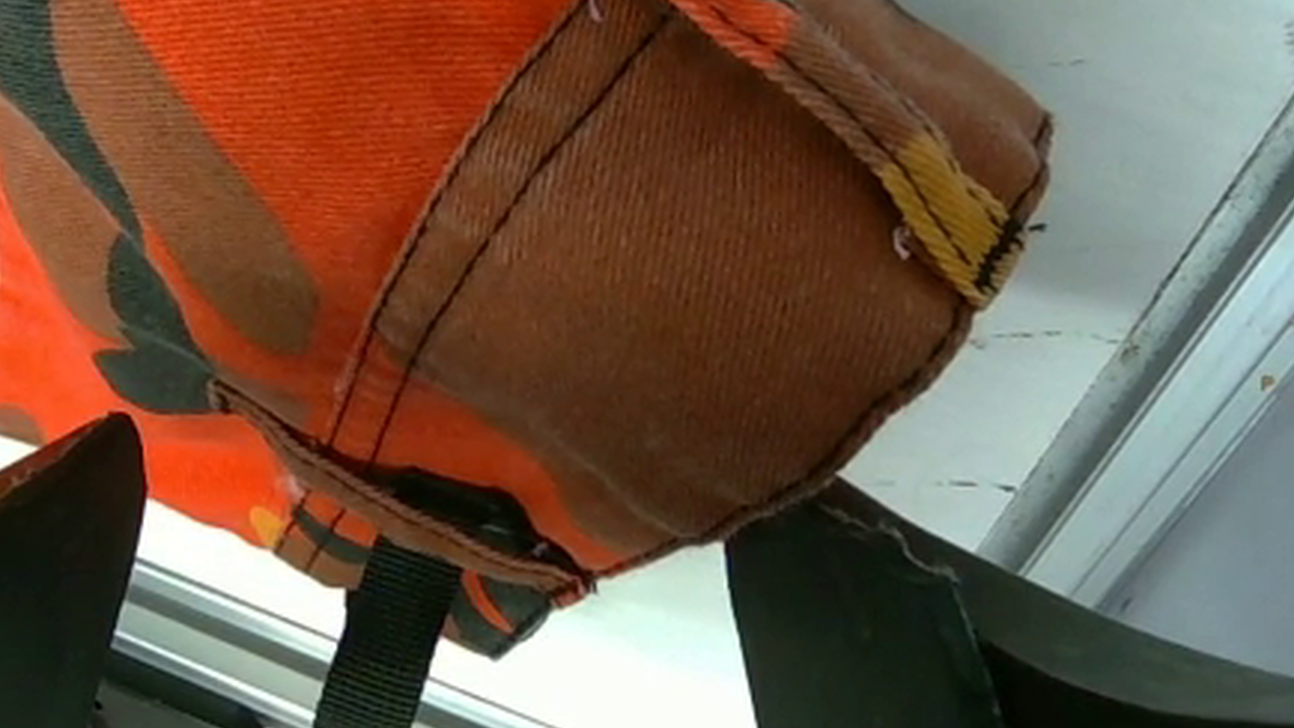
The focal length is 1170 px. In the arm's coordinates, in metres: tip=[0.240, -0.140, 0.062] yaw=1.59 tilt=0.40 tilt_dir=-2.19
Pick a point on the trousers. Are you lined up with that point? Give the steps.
Trousers: pixel (717, 252)
Going straight down, the gripper lands at: (428, 455)
Offset right in the picture: about 0.033 m
Offset up in the picture: about 0.044 m
Picture right, in the arm's axes = (cos(yaw), sin(yaw)) = (cos(1.59), sin(1.59)) = (-0.019, 1.000)
Picture up, in the arm's axes = (-sin(yaw), cos(yaw)) = (-1.000, -0.019)
Move = offset right * picture right + offset up * picture up = 0.033 * (-0.019, 1.000) + 0.044 * (-1.000, -0.019) = (-0.045, 0.032) m
Goal = tip + move = (0.240, -0.140) + (-0.045, 0.032) = (0.195, -0.108) m
Distance to move = sqrt((-0.045)^2 + 0.032^2) = 0.055 m
Lined up (within 0.02 m)? 0.055 >= 0.02, so no
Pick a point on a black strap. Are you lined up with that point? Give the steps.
Black strap: pixel (395, 642)
Going straight down, the gripper lands at: (428, 455)
Offset right in the picture: about -0.006 m
Offset up in the picture: about -0.037 m
Picture right, in the arm's axes = (cos(yaw), sin(yaw)) = (cos(1.59), sin(1.59)) = (-0.019, 1.000)
Picture up, in the arm's axes = (-sin(yaw), cos(yaw)) = (-1.000, -0.019)
Move = offset right * picture right + offset up * picture up = -0.006 * (-0.019, 1.000) + (-0.037) * (-1.000, -0.019) = (0.037, -0.005) m
Goal = tip + move = (0.240, -0.140) + (0.037, -0.005) = (0.277, -0.145) m
Distance to move = sqrt(0.037^2 + (-0.005)^2) = 0.037 m
Lined up (within 0.02 m)? 0.037 >= 0.02, so no
